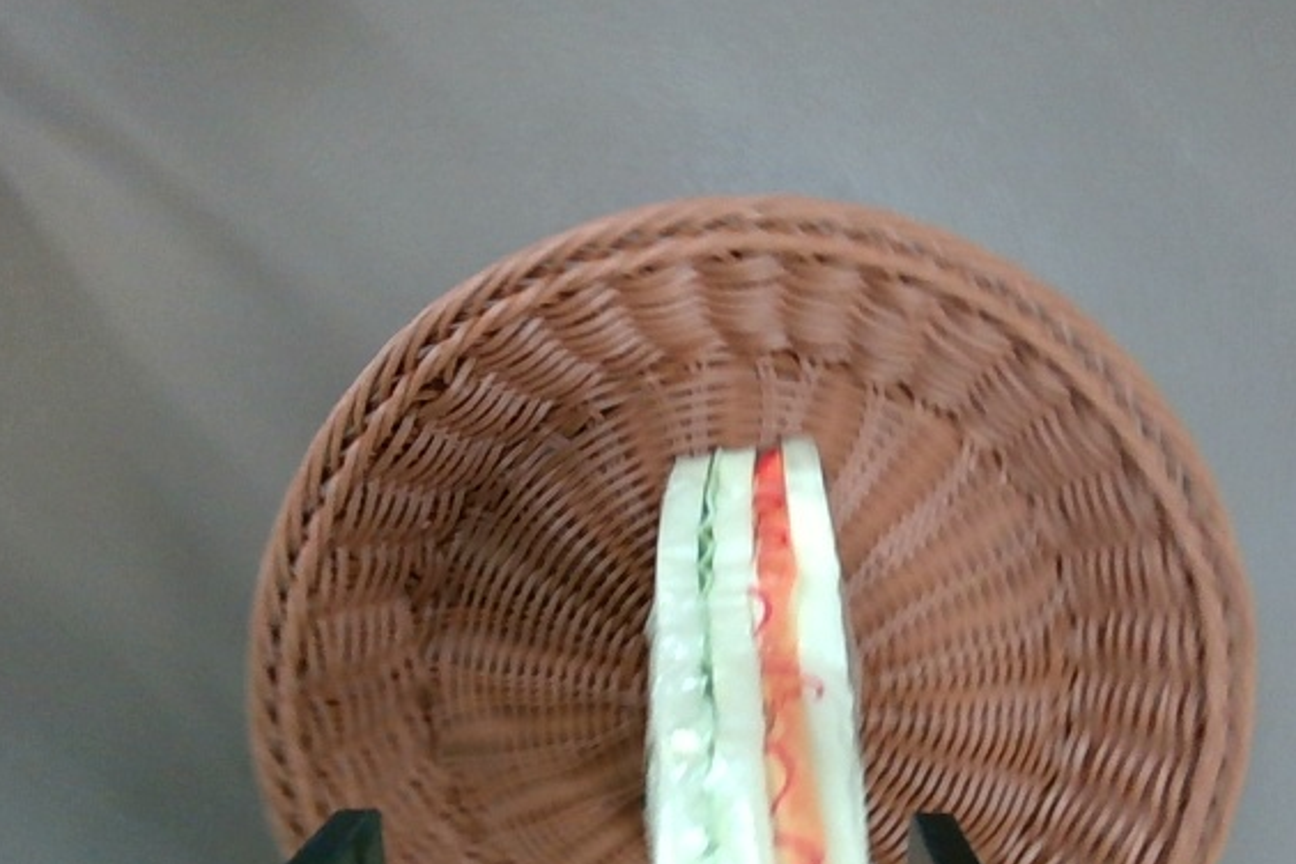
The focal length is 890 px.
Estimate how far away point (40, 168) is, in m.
0.286
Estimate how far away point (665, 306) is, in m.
0.256
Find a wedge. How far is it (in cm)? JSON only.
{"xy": [754, 718], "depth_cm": 21.3}
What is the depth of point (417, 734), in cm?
30.0
